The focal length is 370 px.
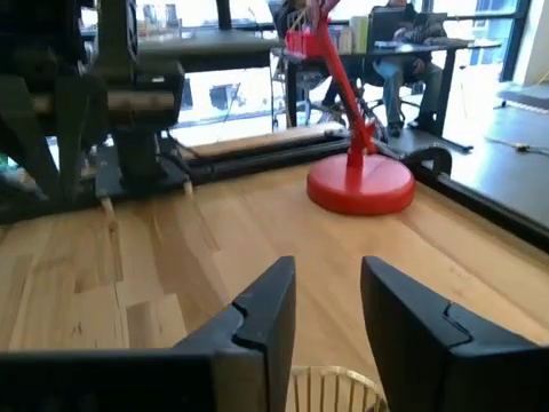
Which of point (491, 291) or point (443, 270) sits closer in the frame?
point (491, 291)

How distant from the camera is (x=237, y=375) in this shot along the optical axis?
41 millimetres

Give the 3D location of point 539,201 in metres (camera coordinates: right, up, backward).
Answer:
(1.708, 0.026, -2.283)

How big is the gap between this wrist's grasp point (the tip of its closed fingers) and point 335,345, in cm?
21.4

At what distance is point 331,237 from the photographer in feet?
1.454

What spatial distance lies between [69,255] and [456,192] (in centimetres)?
49.9

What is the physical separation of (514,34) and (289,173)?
4.984 metres

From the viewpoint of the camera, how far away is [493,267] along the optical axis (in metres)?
0.375

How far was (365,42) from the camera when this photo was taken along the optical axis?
8.364 ft

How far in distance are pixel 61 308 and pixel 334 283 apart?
0.850ft

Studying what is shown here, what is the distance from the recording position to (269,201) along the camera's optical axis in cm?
53.8

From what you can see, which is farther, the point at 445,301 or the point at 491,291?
the point at 491,291

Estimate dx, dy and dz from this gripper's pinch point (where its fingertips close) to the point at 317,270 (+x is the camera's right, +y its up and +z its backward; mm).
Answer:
(28, -48, -279)

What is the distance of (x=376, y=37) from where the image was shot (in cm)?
279.4

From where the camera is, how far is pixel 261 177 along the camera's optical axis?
0.620 m

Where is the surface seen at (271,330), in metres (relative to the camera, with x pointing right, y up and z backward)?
(0.000, -0.021, -0.064)

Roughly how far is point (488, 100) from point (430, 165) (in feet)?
14.397

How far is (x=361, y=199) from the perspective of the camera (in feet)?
1.586

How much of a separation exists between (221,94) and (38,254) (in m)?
3.157

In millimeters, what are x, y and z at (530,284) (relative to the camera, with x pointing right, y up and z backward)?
(250, -77, -346)

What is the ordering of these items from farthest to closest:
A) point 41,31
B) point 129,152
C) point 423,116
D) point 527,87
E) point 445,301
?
point 527,87, point 423,116, point 129,152, point 41,31, point 445,301

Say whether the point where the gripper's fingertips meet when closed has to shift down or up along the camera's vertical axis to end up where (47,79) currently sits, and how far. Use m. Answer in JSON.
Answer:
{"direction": "up", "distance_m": 0.100}

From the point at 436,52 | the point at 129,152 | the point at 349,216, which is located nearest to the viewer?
the point at 349,216

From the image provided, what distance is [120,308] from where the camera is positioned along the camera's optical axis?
351mm

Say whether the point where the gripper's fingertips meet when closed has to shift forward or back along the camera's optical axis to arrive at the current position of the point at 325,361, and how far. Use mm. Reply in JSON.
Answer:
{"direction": "forward", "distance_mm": 177}

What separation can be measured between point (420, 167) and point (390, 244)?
8.27 inches

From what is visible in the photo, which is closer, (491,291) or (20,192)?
(491,291)
